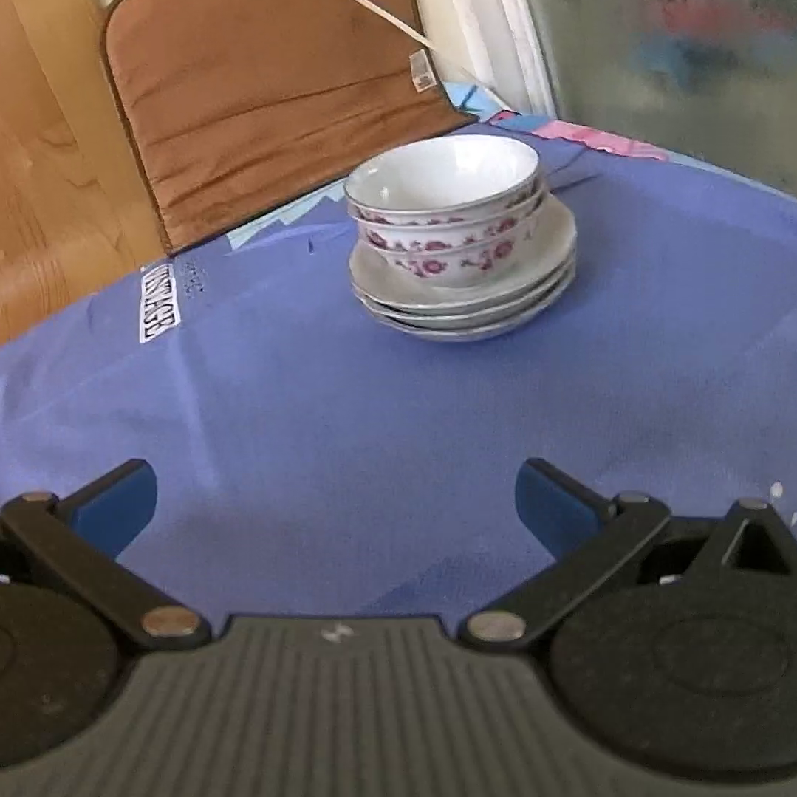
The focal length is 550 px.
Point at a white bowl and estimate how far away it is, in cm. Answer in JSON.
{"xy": [453, 233], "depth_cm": 21.6}
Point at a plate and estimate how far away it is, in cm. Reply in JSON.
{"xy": [383, 284], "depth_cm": 25.9}
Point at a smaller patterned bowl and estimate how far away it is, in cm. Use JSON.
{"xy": [478, 264], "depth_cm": 22.5}
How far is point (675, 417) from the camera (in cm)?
17.6
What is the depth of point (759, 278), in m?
0.206
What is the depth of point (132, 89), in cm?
54.2
